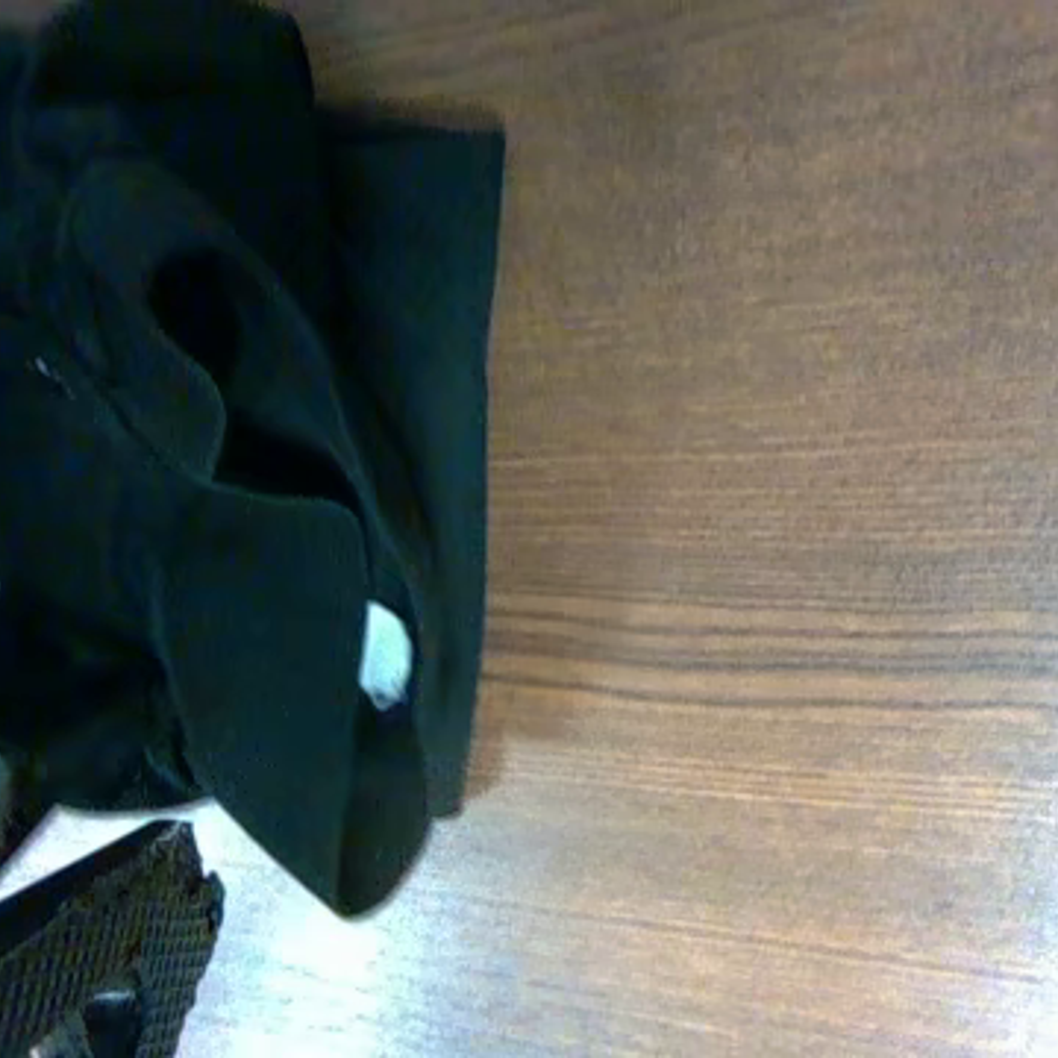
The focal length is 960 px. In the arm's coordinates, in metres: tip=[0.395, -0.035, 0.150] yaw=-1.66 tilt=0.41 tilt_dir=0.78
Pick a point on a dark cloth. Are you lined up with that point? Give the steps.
Dark cloth: pixel (171, 283)
Going straight down, the gripper lands at: (848, 562)
Gap right in the image ~ -0.143 m
Gap up in the image ~ 0.068 m
Image right, in the arm's axes = (cos(yaw), sin(yaw)) = (cos(-1.66), sin(-1.66)) = (-0.089, -0.996)
Image up, in the arm's axes = (-sin(yaw), cos(yaw)) = (0.996, -0.089)
Move = gap right * image right + gap up * image up = -0.143 * (-0.089, -0.996) + 0.068 * (0.996, -0.089) = (0.080, 0.136) m
Goal = tip + move = (0.395, -0.035) + (0.080, 0.136) = (0.475, 0.101) m
Distance to move = sqrt(0.080**2 + 0.136**2) = 0.158 m
Lined up (within 0.02 m)? 0.158 >= 0.02, so no
